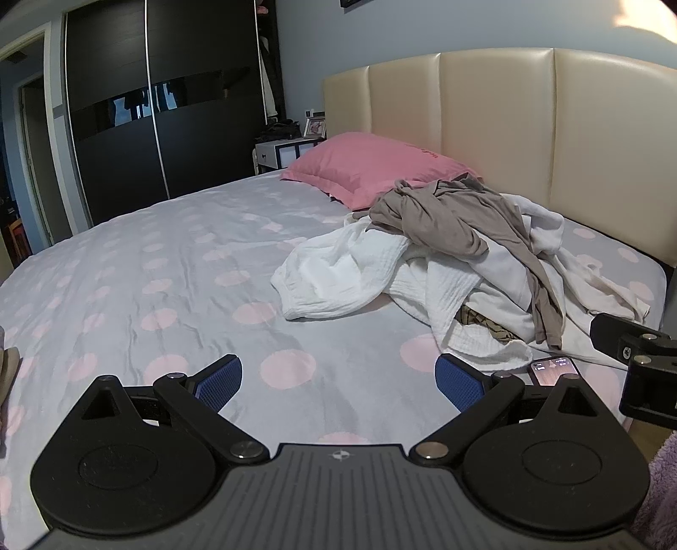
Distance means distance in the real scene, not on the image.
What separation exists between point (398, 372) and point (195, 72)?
2.53 meters

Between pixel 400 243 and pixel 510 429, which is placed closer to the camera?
pixel 510 429

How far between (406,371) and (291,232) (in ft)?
1.77

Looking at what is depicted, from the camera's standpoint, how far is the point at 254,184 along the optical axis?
141.8 cm

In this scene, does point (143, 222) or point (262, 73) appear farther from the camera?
point (262, 73)

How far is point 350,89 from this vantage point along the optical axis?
1.42m

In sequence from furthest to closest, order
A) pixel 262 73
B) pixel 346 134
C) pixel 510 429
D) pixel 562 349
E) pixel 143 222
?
pixel 262 73 → pixel 346 134 → pixel 143 222 → pixel 562 349 → pixel 510 429

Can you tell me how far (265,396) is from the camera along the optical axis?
1.138ft

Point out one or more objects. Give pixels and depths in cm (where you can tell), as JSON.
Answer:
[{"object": "bed", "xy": [169, 275], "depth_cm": 64.8}, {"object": "lit phone", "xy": [557, 370]}, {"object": "pink pillow", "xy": [372, 165], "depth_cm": 101.1}, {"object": "cream headboard", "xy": [508, 127], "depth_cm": 82.5}, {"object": "taupe garment", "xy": [457, 220], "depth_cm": 43.6}]

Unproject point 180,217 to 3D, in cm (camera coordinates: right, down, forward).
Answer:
(-60.8, -24.9, 106.8)

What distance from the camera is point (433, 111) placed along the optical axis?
3.478 ft

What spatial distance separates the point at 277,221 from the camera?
891 millimetres

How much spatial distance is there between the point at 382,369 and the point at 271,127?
226.3 cm

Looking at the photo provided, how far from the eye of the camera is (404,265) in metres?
0.48

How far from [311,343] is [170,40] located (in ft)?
8.36

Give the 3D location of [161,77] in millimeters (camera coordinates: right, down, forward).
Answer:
(-1344, -1532, 1697)

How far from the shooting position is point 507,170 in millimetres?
895

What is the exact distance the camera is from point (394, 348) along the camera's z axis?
15.93 inches
